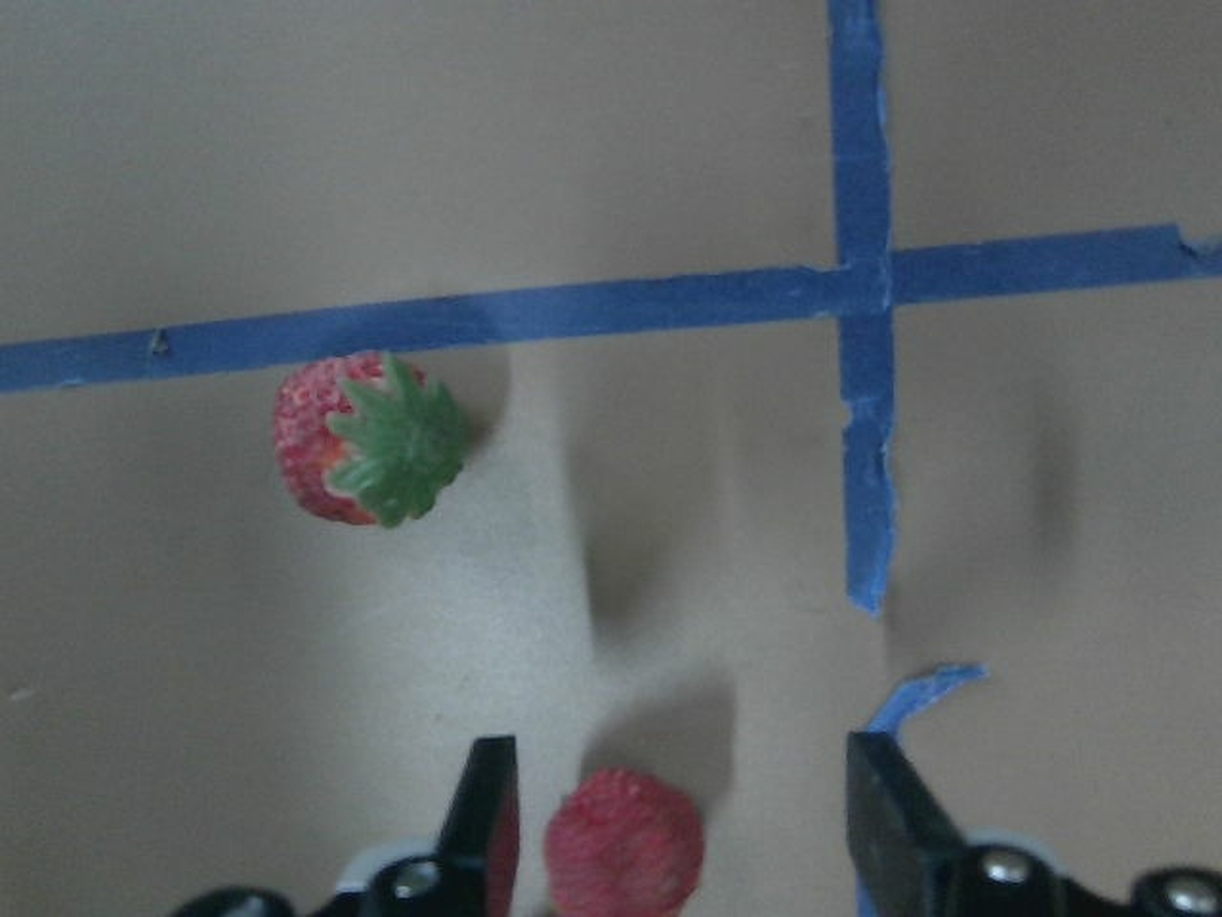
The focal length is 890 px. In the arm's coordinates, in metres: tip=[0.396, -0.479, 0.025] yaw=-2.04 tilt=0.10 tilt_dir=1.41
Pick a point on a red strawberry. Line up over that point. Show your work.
Red strawberry: at (623, 841)
Going straight down, the gripper lands at: (683, 728)
Error right in the image ≈ -0.012 m
Error up in the image ≈ -0.017 m
Image right, in the arm's axes = (cos(yaw), sin(yaw)) = (cos(-2.04), sin(-2.04)) = (-0.452, -0.892)
Image up, in the arm's axes = (-sin(yaw), cos(yaw)) = (0.892, -0.452)
Move = error right × image right + error up × image up = -0.012 × (-0.452, -0.892) + (-0.017) × (0.892, -0.452) = (-0.010, 0.018) m
Target = tip + move = (0.396, -0.479) + (-0.010, 0.018) = (0.386, -0.461) m
Distance to move = √((-0.010)² + 0.018²) = 0.021 m
Lined up before moving (within 0.02 m)? 0.021 ≥ 0.02, so no
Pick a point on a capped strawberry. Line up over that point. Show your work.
Capped strawberry: at (369, 442)
Going straight down, the gripper lands at: (683, 728)
Error right in the image ≈ -0.050 m
Error up in the image ≈ 0.063 m
Image right, in the arm's axes = (cos(yaw), sin(yaw)) = (cos(-2.04), sin(-2.04)) = (-0.452, -0.892)
Image up, in the arm's axes = (-sin(yaw), cos(yaw)) = (0.892, -0.452)
Move = error right × image right + error up × image up = -0.050 × (-0.452, -0.892) + 0.063 × (0.892, -0.452) = (0.079, 0.016) m
Target = tip + move = (0.396, -0.479) + (0.079, 0.016) = (0.475, -0.463) m
Distance to move = √(0.079² + 0.016²) = 0.081 m
Lined up before moving (within 0.02 m)? 0.081 ≥ 0.02, so no
